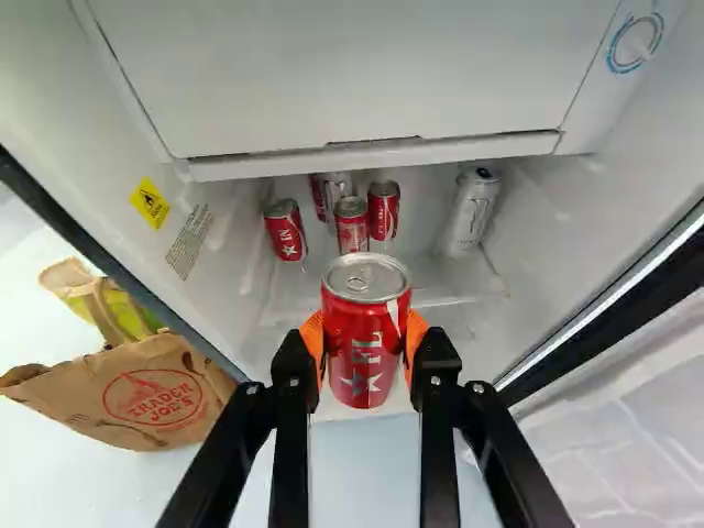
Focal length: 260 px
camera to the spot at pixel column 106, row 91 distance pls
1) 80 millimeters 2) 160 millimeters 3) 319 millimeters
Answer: 2) 160 millimeters
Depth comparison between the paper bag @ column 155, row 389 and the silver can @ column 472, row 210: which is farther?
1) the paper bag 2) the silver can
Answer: 1) the paper bag
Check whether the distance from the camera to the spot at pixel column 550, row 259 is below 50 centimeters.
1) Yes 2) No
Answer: 1) Yes
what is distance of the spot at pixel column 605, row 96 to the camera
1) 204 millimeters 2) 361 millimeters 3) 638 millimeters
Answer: 1) 204 millimeters
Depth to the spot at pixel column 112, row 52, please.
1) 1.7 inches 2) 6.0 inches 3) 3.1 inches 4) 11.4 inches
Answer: 2) 6.0 inches
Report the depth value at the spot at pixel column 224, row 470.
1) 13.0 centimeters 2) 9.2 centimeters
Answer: 2) 9.2 centimeters
